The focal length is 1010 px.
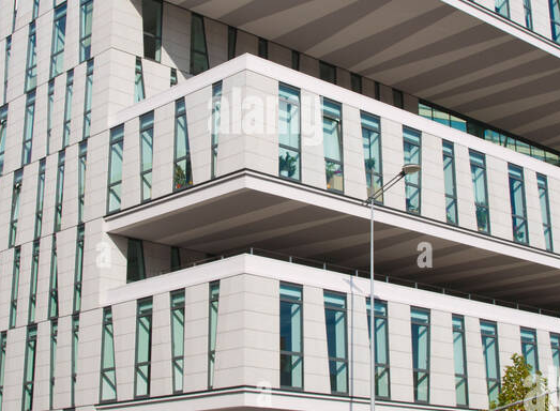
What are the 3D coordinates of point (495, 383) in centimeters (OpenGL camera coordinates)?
(852, -704, -4055)

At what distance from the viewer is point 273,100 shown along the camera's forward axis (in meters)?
35.6

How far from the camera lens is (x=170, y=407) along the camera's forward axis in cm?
3420

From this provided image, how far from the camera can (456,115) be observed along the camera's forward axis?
53246 mm

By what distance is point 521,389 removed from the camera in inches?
1493

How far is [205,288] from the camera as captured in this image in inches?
1349

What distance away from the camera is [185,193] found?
35.5m

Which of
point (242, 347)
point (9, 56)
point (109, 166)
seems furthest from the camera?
point (9, 56)

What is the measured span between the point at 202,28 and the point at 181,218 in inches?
397

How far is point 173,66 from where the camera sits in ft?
138

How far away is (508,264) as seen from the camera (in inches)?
1754

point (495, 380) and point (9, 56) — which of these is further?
point (9, 56)

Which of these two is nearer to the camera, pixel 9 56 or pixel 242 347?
pixel 242 347

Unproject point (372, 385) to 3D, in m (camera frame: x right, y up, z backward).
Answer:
(2.87, -5.62, -31.95)

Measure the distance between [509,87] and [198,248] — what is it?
62.5ft

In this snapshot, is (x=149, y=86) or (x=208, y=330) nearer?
(x=208, y=330)

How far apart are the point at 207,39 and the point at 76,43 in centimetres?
555

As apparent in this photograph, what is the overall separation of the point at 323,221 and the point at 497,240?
8903 mm

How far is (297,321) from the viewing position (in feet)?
112

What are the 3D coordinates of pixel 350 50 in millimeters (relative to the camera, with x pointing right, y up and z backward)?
(3211, 7056, -45910)

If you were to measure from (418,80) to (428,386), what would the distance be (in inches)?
679

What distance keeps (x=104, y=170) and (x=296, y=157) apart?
8.29 meters

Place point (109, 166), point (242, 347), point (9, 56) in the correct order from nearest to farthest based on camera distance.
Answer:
point (242, 347)
point (109, 166)
point (9, 56)
